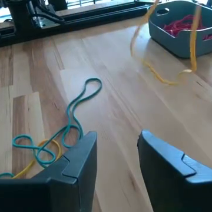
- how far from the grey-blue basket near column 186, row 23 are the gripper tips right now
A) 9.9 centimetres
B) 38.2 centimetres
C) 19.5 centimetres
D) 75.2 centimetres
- B)
